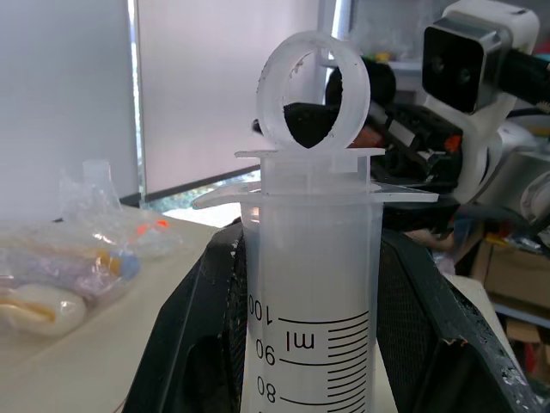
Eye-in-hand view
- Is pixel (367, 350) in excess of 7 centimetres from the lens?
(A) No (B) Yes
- (B) Yes
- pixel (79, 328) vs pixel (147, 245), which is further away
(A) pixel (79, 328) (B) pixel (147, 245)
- (B) pixel (147, 245)
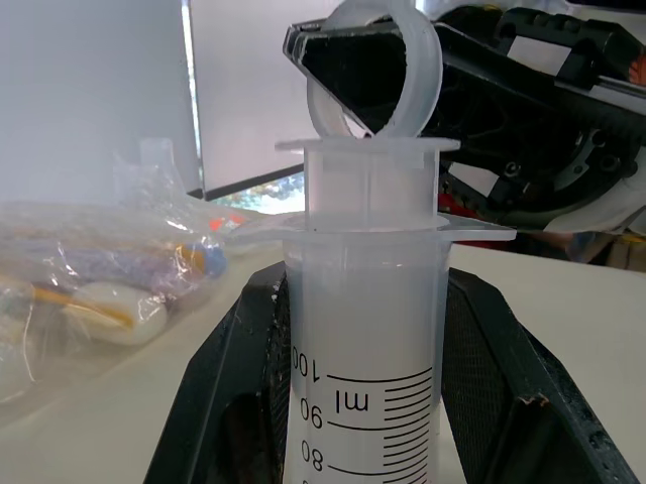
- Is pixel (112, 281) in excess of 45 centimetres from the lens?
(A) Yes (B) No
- (B) No
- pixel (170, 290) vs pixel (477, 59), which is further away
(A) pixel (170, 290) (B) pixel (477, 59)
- (A) pixel (170, 290)
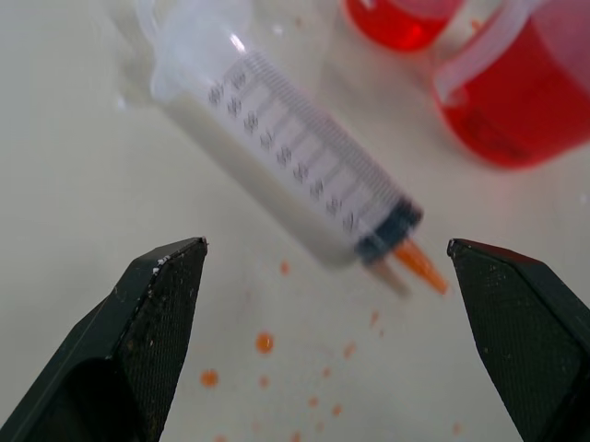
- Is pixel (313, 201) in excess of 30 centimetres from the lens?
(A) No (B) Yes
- (A) No
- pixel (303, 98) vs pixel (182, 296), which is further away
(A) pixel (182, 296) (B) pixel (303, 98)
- (B) pixel (303, 98)
